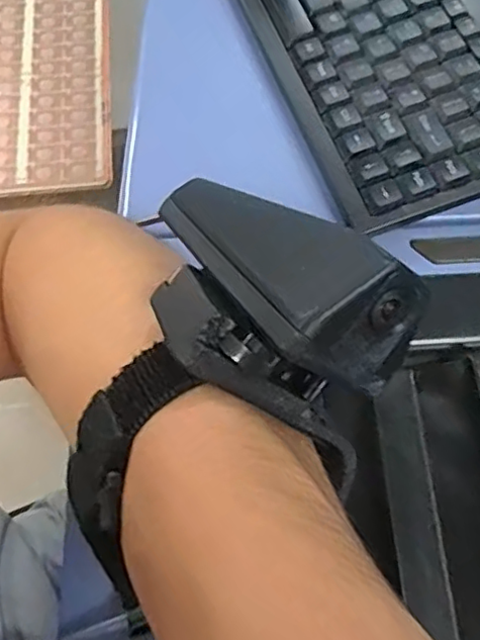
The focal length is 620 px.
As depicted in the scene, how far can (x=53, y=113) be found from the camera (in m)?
0.69

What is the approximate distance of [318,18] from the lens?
1.153ft

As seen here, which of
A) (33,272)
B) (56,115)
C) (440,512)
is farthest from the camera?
(56,115)

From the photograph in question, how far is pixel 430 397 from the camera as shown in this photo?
1.013ft

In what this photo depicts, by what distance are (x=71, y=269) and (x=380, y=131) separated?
184mm

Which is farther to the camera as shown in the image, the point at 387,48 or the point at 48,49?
the point at 48,49

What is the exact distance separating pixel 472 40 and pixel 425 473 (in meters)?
0.24

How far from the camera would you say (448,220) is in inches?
12.76

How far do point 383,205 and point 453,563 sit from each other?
172mm

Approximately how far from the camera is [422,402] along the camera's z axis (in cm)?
31.0

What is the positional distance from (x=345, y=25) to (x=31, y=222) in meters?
0.23

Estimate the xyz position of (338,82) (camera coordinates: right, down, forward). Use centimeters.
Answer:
(5.5, -13.2, 33.6)

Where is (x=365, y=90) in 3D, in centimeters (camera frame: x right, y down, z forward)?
(6.9, -12.6, 33.2)

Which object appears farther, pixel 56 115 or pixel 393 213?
pixel 56 115

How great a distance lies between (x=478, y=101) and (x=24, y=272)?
0.820ft

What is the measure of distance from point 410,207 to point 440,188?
18 millimetres

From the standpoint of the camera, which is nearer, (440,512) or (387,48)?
(440,512)

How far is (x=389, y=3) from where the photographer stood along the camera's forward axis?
35.0 centimetres

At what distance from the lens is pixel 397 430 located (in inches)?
11.55

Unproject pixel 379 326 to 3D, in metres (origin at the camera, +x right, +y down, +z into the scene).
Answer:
(0.028, 0.001, 0.123)

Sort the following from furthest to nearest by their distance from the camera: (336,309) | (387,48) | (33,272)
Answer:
(387,48) → (33,272) → (336,309)

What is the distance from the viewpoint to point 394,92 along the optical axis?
330 millimetres

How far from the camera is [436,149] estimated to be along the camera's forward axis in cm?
31.7
